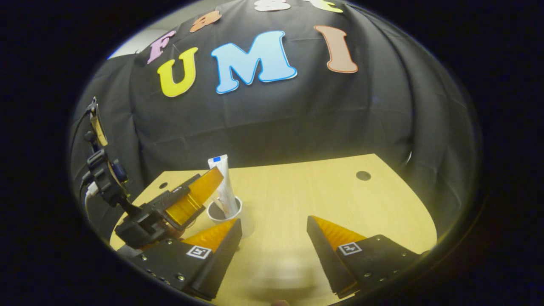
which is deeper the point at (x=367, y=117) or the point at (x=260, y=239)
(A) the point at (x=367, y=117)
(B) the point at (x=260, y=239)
(A) the point at (x=367, y=117)

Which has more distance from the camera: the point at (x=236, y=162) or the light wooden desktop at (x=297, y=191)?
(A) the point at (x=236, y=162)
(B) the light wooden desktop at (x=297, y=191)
(A) the point at (x=236, y=162)

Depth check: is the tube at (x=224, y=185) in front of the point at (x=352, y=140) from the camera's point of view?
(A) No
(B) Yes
(B) Yes

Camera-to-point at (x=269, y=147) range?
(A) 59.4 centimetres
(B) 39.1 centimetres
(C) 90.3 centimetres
(A) 59.4 centimetres

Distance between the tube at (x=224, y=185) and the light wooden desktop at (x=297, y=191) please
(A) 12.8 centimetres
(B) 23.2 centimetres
(B) 23.2 centimetres

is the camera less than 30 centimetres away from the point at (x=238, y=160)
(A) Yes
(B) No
(B) No

